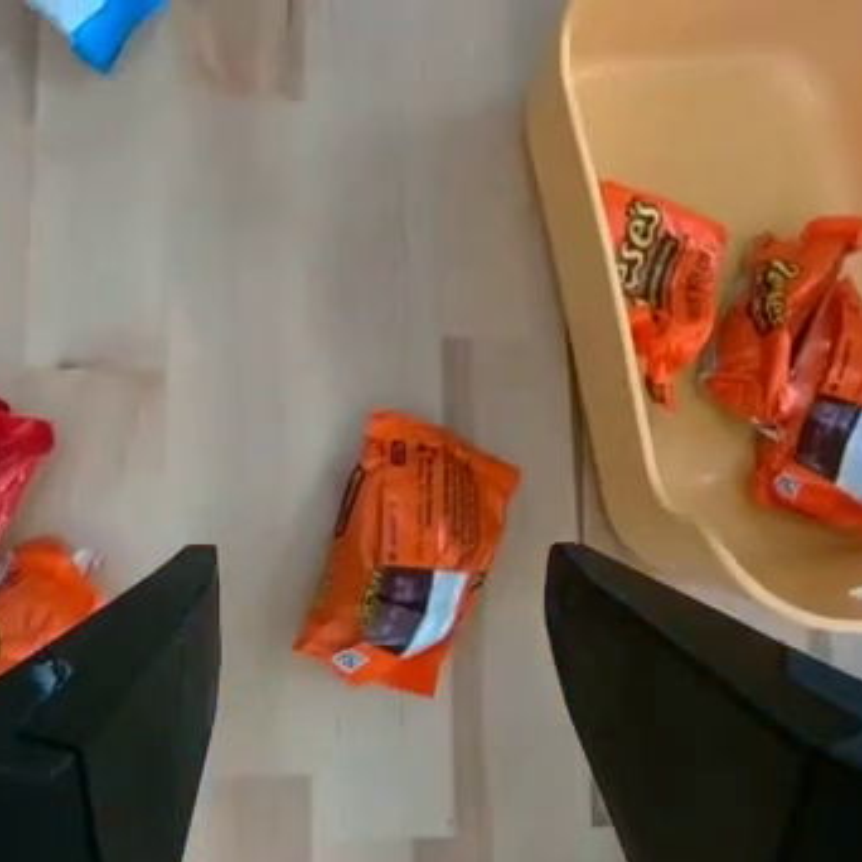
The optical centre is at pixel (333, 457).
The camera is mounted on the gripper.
Query: Estimate the offset from the camera to the lone orange packet in centimetres, expressed along x right, y down, z forward.
Result: (2.2, 2.8, 23.6)
